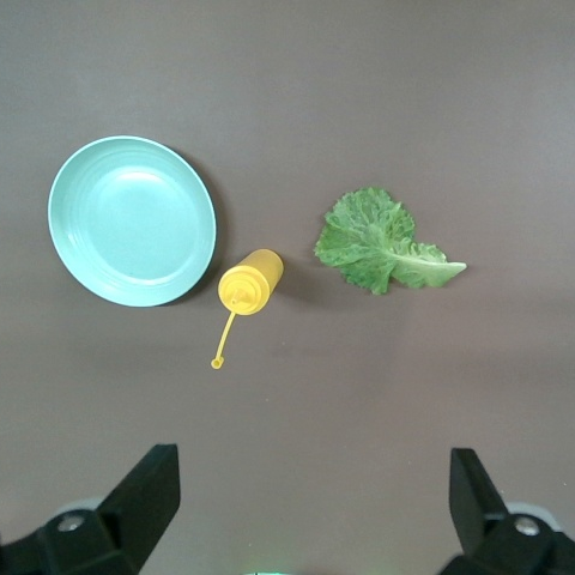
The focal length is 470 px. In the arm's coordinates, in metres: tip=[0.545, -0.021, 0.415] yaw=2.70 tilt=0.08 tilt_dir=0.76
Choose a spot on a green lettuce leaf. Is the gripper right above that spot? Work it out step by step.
Green lettuce leaf: at (365, 240)
Going straight down, the gripper lands at: (346, 273)
Offset right in the picture ≈ 0.024 m
Offset up in the picture ≈ 0.041 m
Picture right, in the arm's axes = (cos(yaw), sin(yaw)) = (cos(2.70), sin(2.70)) = (-0.904, 0.427)
Picture up, in the arm's axes = (-sin(yaw), cos(yaw)) = (-0.427, -0.904)
Move = offset right × picture right + offset up × picture up = 0.024 × (-0.904, 0.427) + 0.041 × (-0.427, -0.904) = (-0.039, -0.027) m
Goal = tip + move = (0.545, -0.021) + (-0.039, -0.027) = (0.506, -0.048) m
Distance to move = √((-0.039)² + (-0.027)²) = 0.047 m
Lined up (within 0.02 m)? 0.047 ≥ 0.02, so no
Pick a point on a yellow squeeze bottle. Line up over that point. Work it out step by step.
Yellow squeeze bottle: at (246, 286)
Going straight down, the gripper lands at: (346, 273)
Offset right in the picture ≈ -0.088 m
Offset up in the picture ≈ 0.011 m (as if seen from straight overhead; perspective puts the point's pixel below the landing spot)
Picture right, in the arm's axes = (cos(yaw), sin(yaw)) = (cos(2.70), sin(2.70)) = (-0.904, 0.427)
Picture up, in the arm's axes = (-sin(yaw), cos(yaw)) = (-0.427, -0.904)
Move = offset right × picture right + offset up × picture up = -0.088 × (-0.904, 0.427) + 0.011 × (-0.427, -0.904) = (0.075, -0.048) m
Goal = tip + move = (0.545, -0.021) + (0.075, -0.048) = (0.620, -0.069) m
Distance to move = √(0.075² + (-0.048)²) = 0.089 m
Lined up to begin with (within 0.02 m)? 0.089 ≥ 0.02, so no
